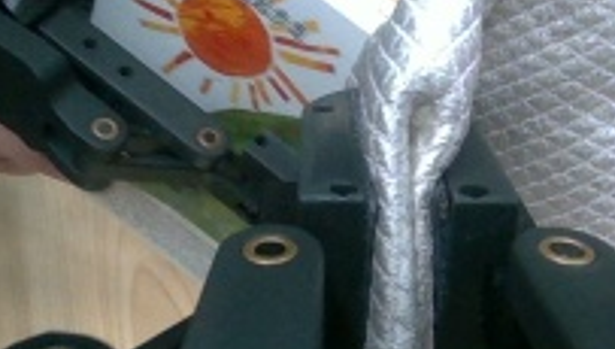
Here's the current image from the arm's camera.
From where this photo was taken, how far away is the white cloth @ <598, 89>? Round it. Answer: Approx. 9 cm.
From where this photo was taken, how far away is point <92, 232>? Round it. Answer: Approx. 30 cm.
From where this photo was taken, how far away is point <301, 292>? Round it. Answer: Approx. 7 cm.
From where this photo was taken, how far away is point <589, 195>? Round it. Answer: Approx. 10 cm.
From where this photo was taken, how far away is point <413, 89>? Round it. Answer: Approx. 8 cm.
From where this photo was taken, how far away is point <74, 37>? Round it. Answer: Approx. 14 cm.
